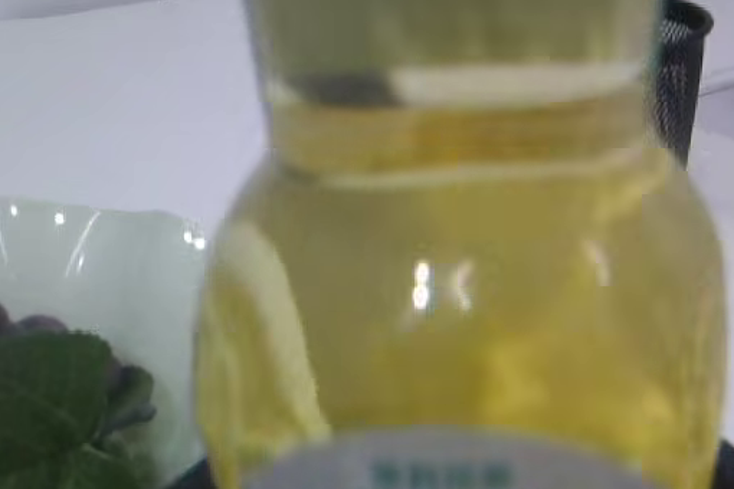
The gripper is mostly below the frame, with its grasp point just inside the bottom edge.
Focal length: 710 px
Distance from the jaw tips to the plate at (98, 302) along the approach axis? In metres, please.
About 0.121 m
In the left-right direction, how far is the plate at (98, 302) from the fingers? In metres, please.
Left by 0.124 m
